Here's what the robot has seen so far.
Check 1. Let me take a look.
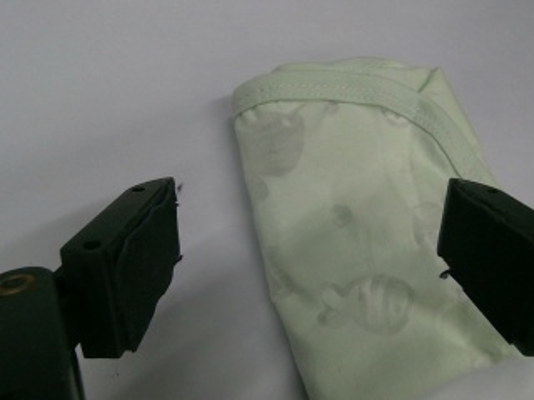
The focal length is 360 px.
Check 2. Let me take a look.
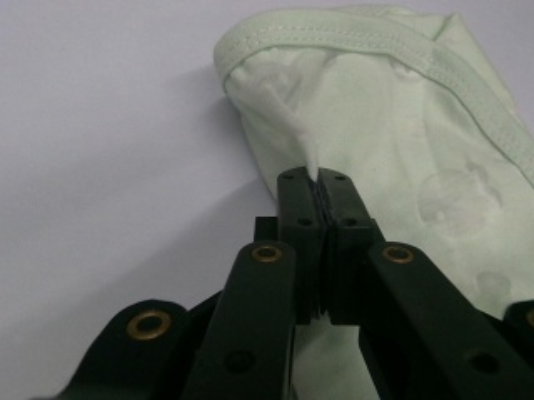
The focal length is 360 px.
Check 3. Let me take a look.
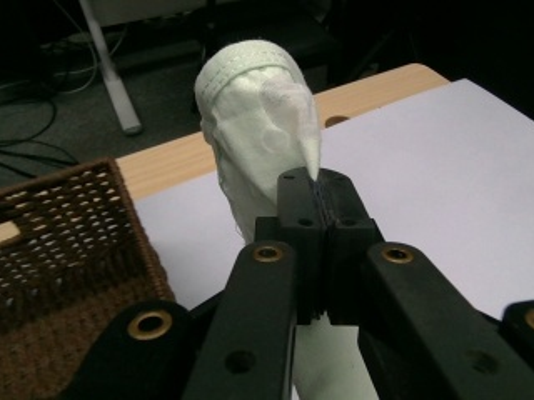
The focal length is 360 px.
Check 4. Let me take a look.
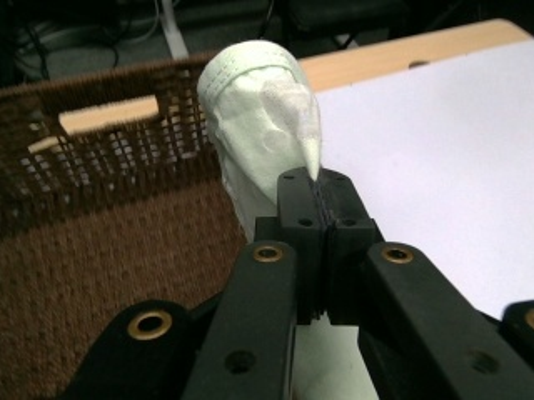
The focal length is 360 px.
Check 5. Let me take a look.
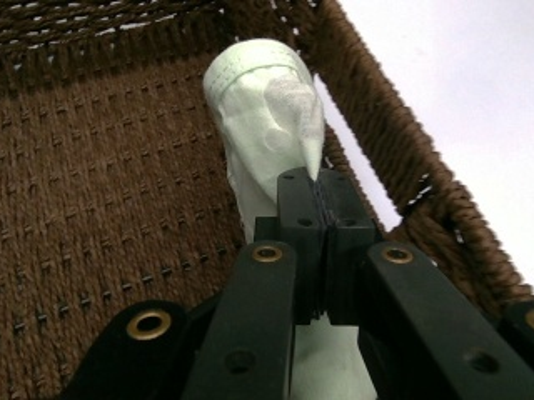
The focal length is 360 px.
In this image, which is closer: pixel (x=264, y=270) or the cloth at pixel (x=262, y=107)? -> pixel (x=264, y=270)
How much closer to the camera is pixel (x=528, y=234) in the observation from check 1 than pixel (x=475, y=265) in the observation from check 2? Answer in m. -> 0.033 metres
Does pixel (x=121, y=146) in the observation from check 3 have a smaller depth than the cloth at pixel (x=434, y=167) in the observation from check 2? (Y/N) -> N
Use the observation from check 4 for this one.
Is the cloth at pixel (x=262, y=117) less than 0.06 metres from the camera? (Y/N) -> N
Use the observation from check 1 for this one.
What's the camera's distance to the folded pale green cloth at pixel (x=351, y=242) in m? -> 0.123 metres
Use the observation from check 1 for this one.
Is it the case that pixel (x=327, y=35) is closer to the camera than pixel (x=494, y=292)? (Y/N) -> N
